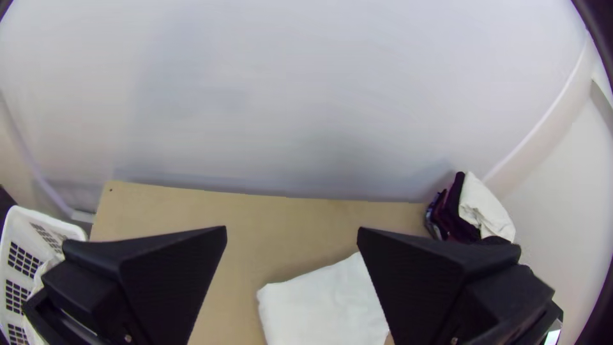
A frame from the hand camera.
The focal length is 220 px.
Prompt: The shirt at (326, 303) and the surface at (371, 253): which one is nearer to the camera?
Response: the surface at (371, 253)

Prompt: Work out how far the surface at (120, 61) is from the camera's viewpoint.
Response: 0.242 meters

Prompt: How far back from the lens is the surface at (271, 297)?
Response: 0.325 meters

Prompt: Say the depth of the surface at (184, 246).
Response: 0.066 meters

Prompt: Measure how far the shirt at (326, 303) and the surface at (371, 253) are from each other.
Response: 0.355 meters

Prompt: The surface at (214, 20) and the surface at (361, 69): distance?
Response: 0.251 meters

